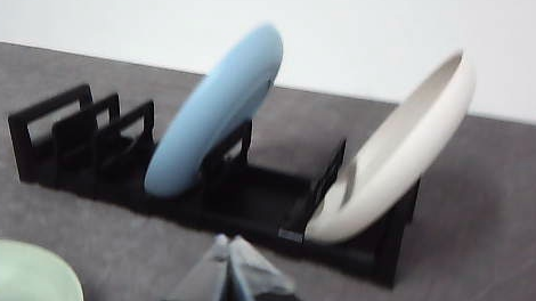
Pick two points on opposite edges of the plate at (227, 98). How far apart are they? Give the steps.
Real span ≈ 17.6 cm
Edge pixels: (146, 190), (280, 38)
Span in pixels = sqrt((280 - 146)^2 + (190 - 38)^2) = 203 px
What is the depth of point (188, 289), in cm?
10.2
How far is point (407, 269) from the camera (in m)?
0.44
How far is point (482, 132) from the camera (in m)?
0.69
